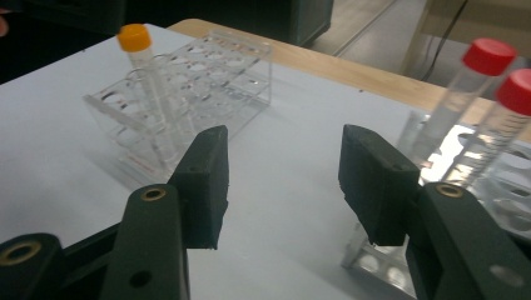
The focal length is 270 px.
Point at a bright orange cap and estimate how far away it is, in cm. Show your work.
Position in the image: (133, 35)
Opposite edges: (119, 42), (148, 32)
Span in pixels = √((148 - 119)² + (42 - 32)²) = 31 px
Actual span ≈ 2.0 cm
Depth = focal length · actual span / span in pixels = 270 · 2.0 / 31 = 17.4 cm
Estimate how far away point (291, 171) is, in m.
0.253
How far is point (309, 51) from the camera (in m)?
0.455
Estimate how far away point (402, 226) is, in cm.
7.9
